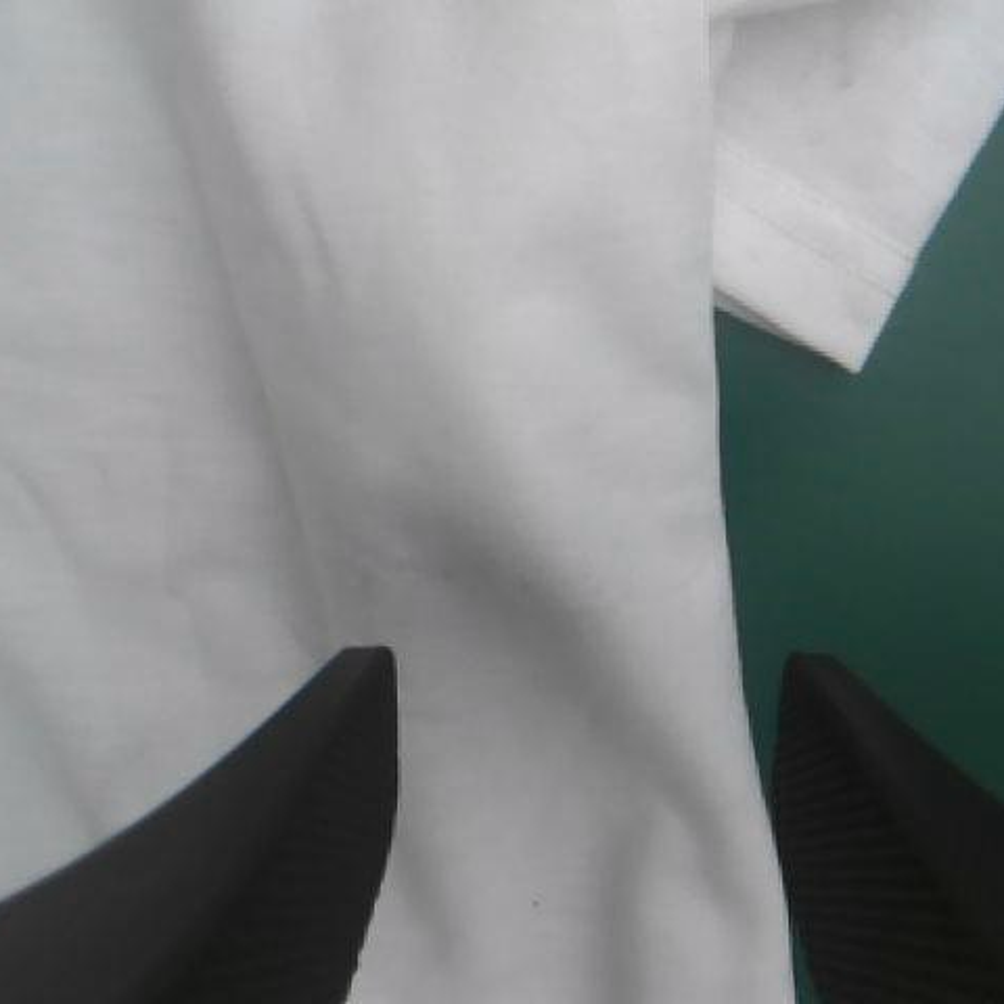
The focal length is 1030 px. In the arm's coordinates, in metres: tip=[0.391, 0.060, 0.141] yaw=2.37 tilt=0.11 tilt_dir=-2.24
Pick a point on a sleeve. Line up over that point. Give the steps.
Sleeve: pixel (856, 105)
Going straight down, the gripper lands at: (588, 581)
Gap right in the picture ≈ 0.040 m
Gap up in the picture ≈ 0.075 m
Picture right, in the arm's axes = (cos(yaw), sin(yaw)) = (cos(2.37), sin(2.37)) = (-0.717, 0.697)
Picture up, in the arm's axes = (-sin(yaw), cos(yaw)) = (-0.697, -0.717)
Move = gap right × picture right + gap up × picture up = 0.040 × (-0.717, 0.697) + 0.075 × (-0.697, -0.717) = (-0.081, -0.026) m
Goal = tip + move = (0.391, 0.060) + (-0.081, -0.026) = (0.310, 0.034) m
Length of the move = √((-0.081)² + (-0.026)²) = 0.085 m
Lined up before moving (within 0.02 m)? 0.085 ≥ 0.02, so no
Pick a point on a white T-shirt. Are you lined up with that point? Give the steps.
White T-shirt: pixel (312, 346)
Going straight down, the gripper lands at: (588, 581)
Gap right in the picture ≈ -0.043 m
Gap up in the picture ≈ 0.037 m
Picture right, in the arm's axes = (cos(yaw), sin(yaw)) = (cos(2.37), sin(2.37)) = (-0.717, 0.697)
Picture up, in the arm's axes = (-sin(yaw), cos(yaw)) = (-0.697, -0.717)
Move = gap right × picture right + gap up × picture up = -0.043 × (-0.717, 0.697) + 0.037 × (-0.697, -0.717) = (0.005, -0.056) m
Goal = tip + move = (0.391, 0.060) + (0.005, -0.056) = (0.396, 0.004) m
Length of the move = √(0.005² + (-0.056)²) = 0.056 m
Lined up (within 0.02 m)? 0.056 ≥ 0.02, so no
